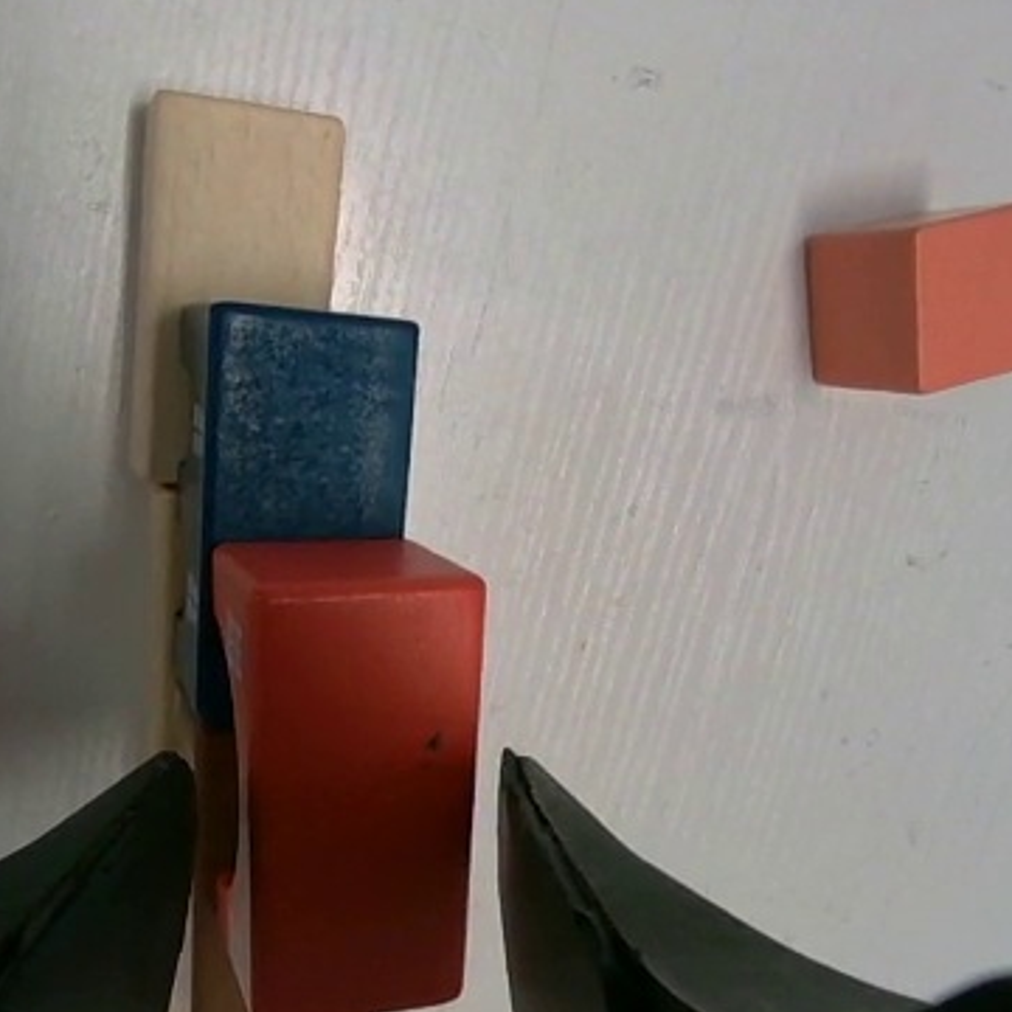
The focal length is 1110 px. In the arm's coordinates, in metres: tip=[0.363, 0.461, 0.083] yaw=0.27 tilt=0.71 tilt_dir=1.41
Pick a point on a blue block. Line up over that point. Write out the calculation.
Blue block: at (307, 392)
Where the gripper would land: (345, 777)
Offset right in the picture ≈ 0.000 m
Offset up in the picture ≈ 0.051 m
Picture right, in the arm's axes = (cos(yaw), sin(yaw)) = (cos(0.27), sin(0.27)) = (0.964, 0.267)
Picture up, in the arm's axes = (-sin(yaw), cos(yaw)) = (-0.267, 0.964)
Move = offset right × picture right + offset up × picture up = 0.000 × (0.964, 0.267) + 0.051 × (-0.267, 0.964) = (-0.014, 0.049) m
Target = tip + move = (0.363, 0.461) + (-0.014, 0.049) = (0.349, 0.510) m
Length of the move = √((-0.014)² + 0.049²) = 0.051 m
Lined up already (within 0.02 m)? 0.051 ≥ 0.02, so no
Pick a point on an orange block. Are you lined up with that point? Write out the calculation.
Orange block: at (926, 302)
Where the gripper would land: (345, 777)
Offset right in the picture ≈ 0.117 m
Offset up in the picture ≈ 0.066 m
Picture right, in the arm's axes = (cos(yaw), sin(yaw)) = (cos(0.27), sin(0.27)) = (0.964, 0.267)
Picture up, in the arm's axes = (-sin(yaw), cos(yaw)) = (-0.267, 0.964)
Move = offset right × picture right + offset up × picture up = 0.117 × (0.964, 0.267) + 0.066 × (-0.267, 0.964) = (0.095, 0.095) m
Target = tip + move = (0.363, 0.461) + (0.095, 0.095) = (0.458, 0.556) m
Length of the move = √(0.095² + 0.095²) = 0.134 m
Lined up (within 0.02 m)? 0.134 ≥ 0.02, so no
